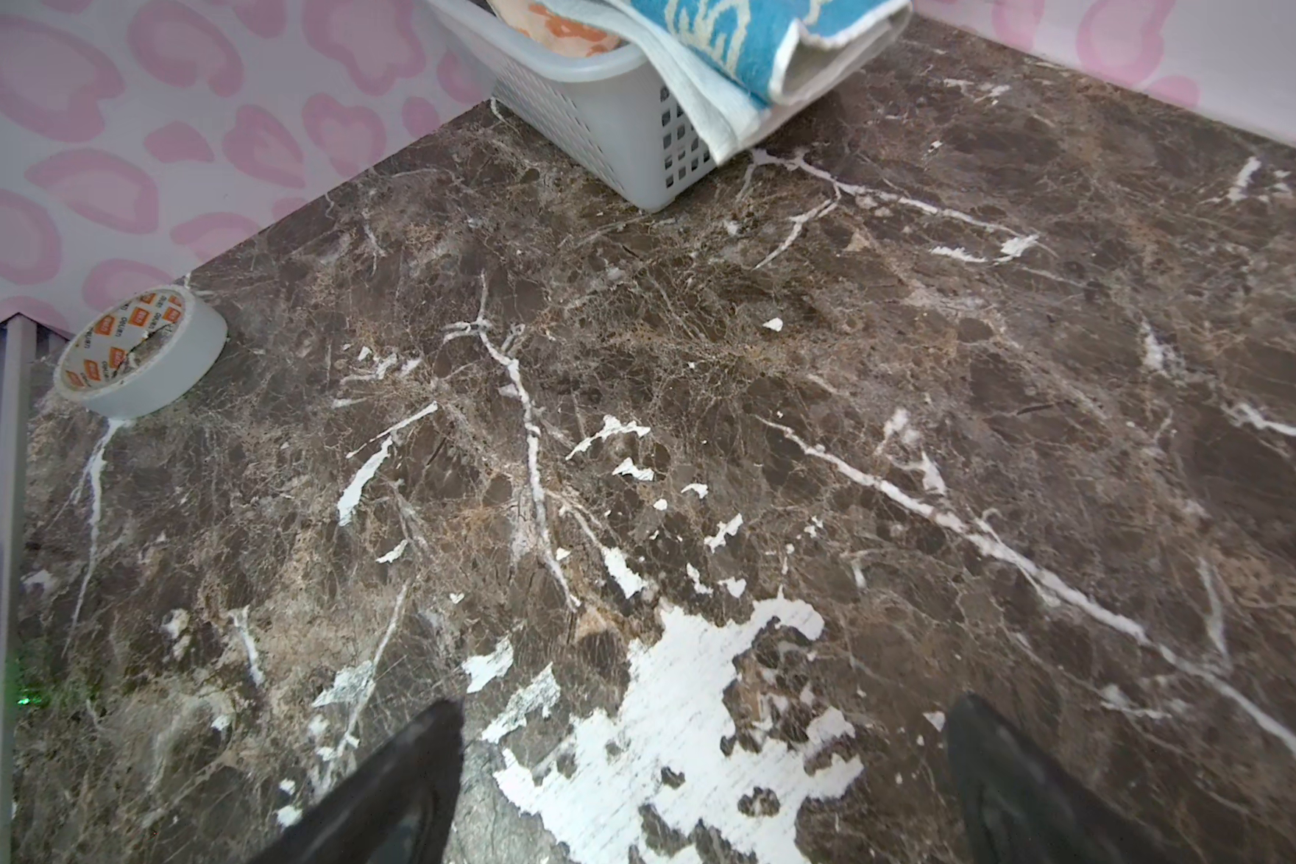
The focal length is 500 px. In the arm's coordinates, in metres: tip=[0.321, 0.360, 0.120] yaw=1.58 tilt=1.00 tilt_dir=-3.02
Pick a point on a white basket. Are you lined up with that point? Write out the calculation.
White basket: pixel (600, 105)
Spot straight below the gripper: (745, 737)
Gap right in the image ~ -0.054 m
Gap up in the image ~ 0.258 m
Image right, in the arm's axes = (cos(yaw), sin(yaw)) = (cos(1.58), sin(1.58)) = (-0.009, 1.000)
Image up, in the arm's axes = (-sin(yaw), cos(yaw)) = (-1.000, -0.009)
Move = gap right * image right + gap up * image up = -0.054 * (-0.009, 1.000) + 0.258 * (-1.000, -0.009) = (-0.258, -0.056) m
New position = tip + move = (0.321, 0.360) + (-0.258, -0.056) = (0.063, 0.304) m
Length of the move = sqrt((-0.258)**2 + (-0.056)**2) = 0.264 m
Lined up (within 0.02 m)? 0.264 >= 0.02, so no
